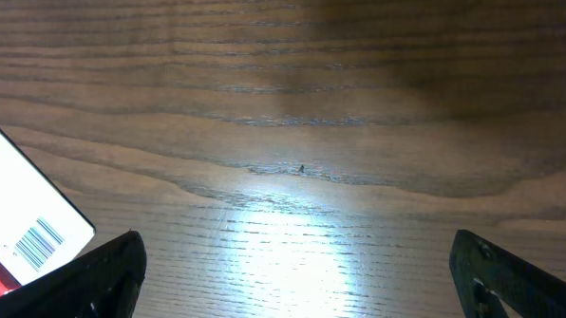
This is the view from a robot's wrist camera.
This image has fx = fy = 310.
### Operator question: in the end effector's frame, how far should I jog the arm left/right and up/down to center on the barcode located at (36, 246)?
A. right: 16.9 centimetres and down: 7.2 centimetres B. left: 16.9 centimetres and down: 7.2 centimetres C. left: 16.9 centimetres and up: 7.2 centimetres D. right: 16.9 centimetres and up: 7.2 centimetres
B

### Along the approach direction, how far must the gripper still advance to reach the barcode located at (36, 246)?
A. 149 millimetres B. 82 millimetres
B

